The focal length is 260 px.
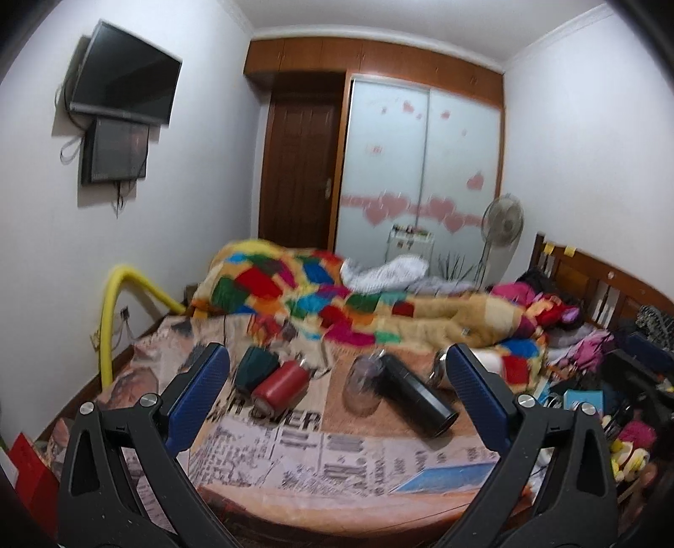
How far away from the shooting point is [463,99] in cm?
185.1

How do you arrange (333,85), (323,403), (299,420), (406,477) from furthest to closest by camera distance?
(333,85) > (323,403) > (299,420) > (406,477)

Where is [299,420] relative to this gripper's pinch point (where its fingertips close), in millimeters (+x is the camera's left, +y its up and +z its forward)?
(65, -223, 261)

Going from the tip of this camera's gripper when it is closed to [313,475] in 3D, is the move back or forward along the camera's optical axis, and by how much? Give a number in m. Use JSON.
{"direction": "forward", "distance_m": 0.160}

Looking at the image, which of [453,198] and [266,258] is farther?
[453,198]

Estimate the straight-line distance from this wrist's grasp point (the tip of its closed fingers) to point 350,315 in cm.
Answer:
79.7

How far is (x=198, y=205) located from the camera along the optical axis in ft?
5.835

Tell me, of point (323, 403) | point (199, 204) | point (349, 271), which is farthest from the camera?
point (199, 204)

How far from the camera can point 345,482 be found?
0.926ft

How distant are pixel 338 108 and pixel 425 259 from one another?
1.947 m

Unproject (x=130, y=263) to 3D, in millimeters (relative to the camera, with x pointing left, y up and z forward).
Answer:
(1142, 46, 1091)

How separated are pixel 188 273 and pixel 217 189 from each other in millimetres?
798

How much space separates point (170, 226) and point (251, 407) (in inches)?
59.75

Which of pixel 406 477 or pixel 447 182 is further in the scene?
pixel 447 182

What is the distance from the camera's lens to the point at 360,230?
233.8 cm

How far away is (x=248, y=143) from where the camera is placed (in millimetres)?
2484

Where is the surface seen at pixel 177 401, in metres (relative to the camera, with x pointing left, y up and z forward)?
(0.055, -0.045, 0.068)

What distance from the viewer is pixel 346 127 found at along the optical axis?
2045 millimetres

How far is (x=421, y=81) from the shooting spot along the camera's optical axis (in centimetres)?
182.0

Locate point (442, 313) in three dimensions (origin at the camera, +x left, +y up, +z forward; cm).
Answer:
(-37.8, -15.2, 87.4)

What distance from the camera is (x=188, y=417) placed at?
7.0 centimetres

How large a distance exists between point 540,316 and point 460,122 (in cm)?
190.9

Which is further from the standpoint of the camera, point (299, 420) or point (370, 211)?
point (370, 211)

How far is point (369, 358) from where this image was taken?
450 mm

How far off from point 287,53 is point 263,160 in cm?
130.8

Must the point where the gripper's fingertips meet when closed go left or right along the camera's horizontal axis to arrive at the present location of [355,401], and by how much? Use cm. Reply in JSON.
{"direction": "right", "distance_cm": 3.3}

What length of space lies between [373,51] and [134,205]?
91.83 inches
